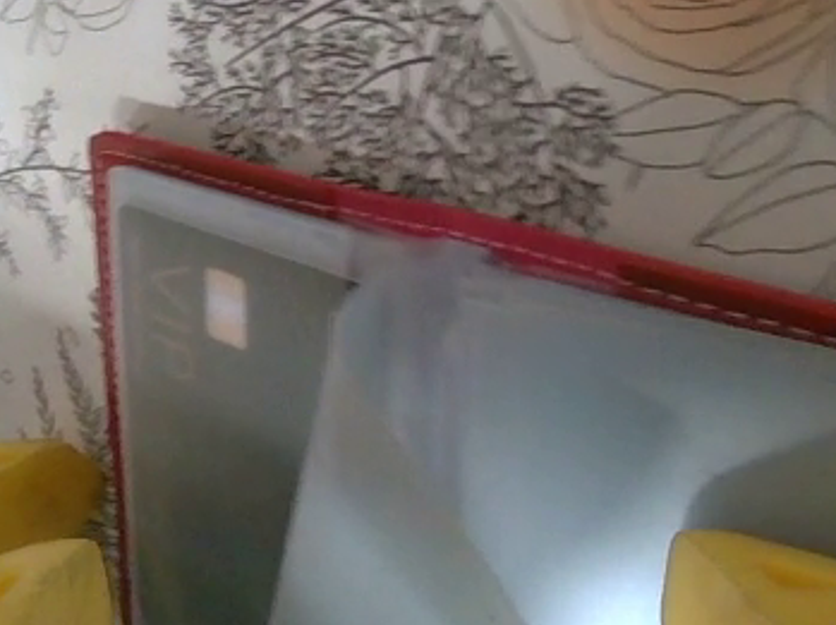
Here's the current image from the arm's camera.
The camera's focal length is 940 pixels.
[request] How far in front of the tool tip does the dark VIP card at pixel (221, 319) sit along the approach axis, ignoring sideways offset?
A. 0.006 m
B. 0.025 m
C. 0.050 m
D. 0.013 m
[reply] C
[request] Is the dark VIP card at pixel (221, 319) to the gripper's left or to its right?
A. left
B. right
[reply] A
